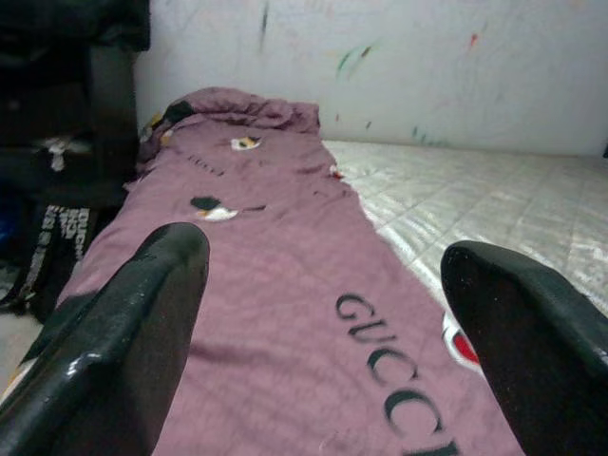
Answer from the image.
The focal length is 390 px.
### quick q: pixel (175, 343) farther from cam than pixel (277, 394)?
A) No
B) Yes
A) No

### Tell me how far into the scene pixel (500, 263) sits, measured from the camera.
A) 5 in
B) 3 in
B) 3 in

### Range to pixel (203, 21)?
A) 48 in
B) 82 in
A) 48 in

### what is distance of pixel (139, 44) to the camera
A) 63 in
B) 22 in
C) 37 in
C) 37 in

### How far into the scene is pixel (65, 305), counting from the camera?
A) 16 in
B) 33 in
A) 16 in

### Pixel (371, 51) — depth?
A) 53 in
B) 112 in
A) 53 in

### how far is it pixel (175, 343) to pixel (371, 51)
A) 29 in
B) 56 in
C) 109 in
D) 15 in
B) 56 in

